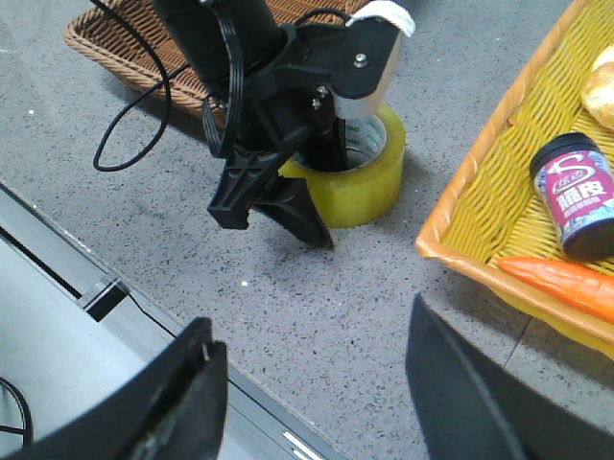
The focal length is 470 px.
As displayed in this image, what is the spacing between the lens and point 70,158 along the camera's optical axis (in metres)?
0.460

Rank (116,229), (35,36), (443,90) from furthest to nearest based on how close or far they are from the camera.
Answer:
(35,36) > (443,90) > (116,229)

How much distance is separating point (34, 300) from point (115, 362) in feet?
1.106

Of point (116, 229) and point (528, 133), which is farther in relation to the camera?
point (116, 229)

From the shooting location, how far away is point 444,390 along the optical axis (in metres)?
0.088

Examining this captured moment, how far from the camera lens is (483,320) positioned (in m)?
0.316

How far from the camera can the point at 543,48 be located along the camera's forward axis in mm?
390

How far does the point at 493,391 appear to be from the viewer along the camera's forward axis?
7.6 cm

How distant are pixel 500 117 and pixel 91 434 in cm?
34.6

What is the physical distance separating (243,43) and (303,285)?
0.570ft

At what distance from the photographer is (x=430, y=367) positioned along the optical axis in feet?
0.314

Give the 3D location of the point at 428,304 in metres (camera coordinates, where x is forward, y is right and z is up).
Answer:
(0.328, 0.086, -0.059)

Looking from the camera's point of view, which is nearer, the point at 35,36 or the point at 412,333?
the point at 412,333

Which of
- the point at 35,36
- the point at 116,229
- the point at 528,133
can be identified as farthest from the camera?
the point at 35,36

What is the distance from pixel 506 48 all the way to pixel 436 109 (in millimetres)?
124

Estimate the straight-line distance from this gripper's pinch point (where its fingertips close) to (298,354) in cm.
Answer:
20.7

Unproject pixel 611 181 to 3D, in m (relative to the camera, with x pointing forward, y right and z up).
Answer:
(0.311, 0.201, 0.024)

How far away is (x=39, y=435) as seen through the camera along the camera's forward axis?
1076 millimetres

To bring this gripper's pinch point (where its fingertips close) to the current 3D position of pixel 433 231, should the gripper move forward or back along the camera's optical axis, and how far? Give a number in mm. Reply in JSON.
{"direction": "forward", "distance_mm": 165}

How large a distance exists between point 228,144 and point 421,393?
197 mm

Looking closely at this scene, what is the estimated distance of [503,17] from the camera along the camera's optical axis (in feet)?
1.763

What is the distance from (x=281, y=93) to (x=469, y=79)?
0.283m

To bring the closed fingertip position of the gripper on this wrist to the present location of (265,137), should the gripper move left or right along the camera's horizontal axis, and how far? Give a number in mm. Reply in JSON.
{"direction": "left", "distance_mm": 26}

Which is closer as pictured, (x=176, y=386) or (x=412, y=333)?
(x=176, y=386)

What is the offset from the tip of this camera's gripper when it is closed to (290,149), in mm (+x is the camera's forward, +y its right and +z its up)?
(168, -11, 73)

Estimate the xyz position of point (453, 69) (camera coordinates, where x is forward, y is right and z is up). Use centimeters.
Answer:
(48.8, 15.3, 15.3)

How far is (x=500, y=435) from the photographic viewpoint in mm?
64
